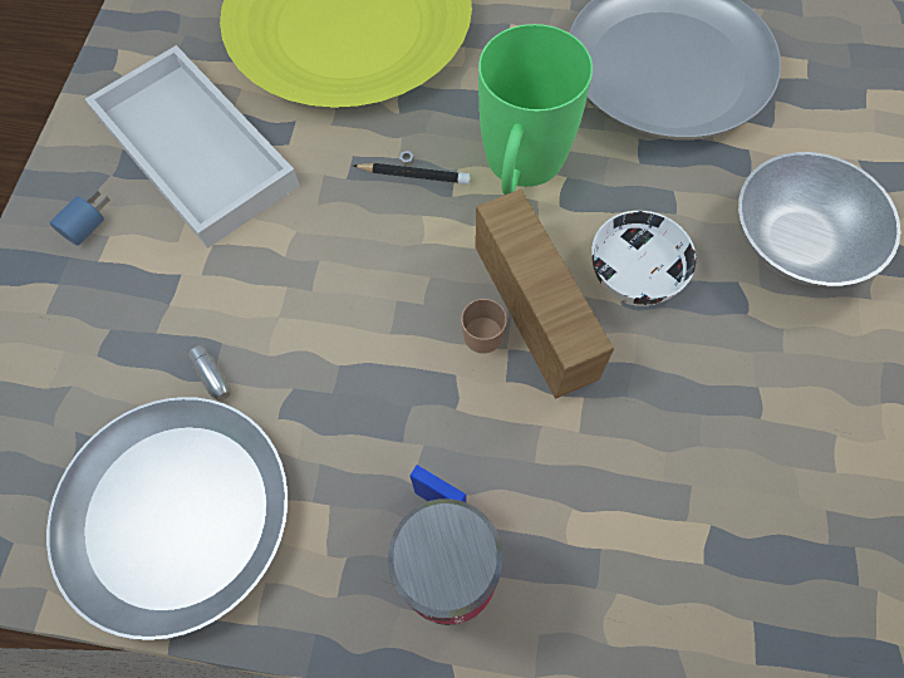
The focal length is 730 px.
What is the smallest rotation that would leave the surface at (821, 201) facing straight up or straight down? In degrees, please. 36
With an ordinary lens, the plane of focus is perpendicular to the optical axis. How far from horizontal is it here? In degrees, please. 24
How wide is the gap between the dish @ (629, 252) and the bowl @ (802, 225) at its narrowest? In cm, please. 4
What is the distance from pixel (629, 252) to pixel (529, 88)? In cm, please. 19
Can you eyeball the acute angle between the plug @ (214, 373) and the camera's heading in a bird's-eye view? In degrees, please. 33
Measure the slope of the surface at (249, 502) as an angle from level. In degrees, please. 0
